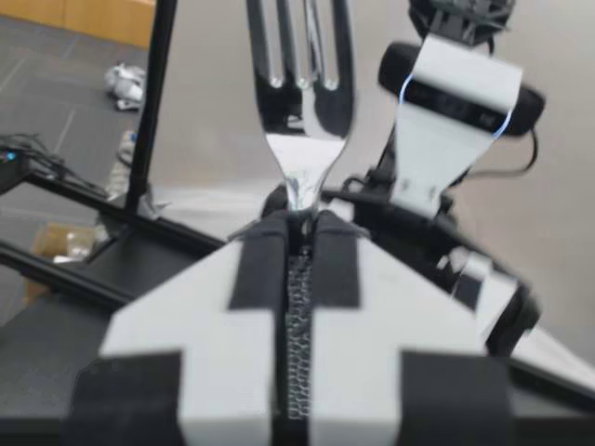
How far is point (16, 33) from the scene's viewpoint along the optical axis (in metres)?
3.189

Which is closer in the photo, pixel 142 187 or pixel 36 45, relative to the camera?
pixel 142 187

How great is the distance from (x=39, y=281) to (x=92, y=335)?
0.364ft

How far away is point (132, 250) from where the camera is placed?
792mm

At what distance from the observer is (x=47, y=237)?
1.720 metres

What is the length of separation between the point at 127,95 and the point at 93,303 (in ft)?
7.773

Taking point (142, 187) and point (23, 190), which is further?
point (23, 190)

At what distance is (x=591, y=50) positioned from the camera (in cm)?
75.6

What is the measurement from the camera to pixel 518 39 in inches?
30.92

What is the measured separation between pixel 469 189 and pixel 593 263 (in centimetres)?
20.3

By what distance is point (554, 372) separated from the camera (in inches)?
31.49

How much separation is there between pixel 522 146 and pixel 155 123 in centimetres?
50.9

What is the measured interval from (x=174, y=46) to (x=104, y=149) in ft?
5.897

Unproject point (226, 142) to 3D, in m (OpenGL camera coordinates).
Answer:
(-0.095, 0.124, -0.830)

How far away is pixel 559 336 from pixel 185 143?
635mm

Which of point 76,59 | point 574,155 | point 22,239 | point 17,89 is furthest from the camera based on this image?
point 76,59

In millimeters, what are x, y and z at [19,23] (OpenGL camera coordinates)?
(-1557, 1177, -3343)

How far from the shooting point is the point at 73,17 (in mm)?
3396

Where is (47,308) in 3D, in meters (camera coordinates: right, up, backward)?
(-0.275, -0.086, -0.659)

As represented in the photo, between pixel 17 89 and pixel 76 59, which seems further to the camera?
pixel 76 59

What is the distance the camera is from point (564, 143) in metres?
0.813

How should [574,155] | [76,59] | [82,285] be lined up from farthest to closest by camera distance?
[76,59] > [574,155] > [82,285]

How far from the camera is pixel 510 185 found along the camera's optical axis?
2.842 feet
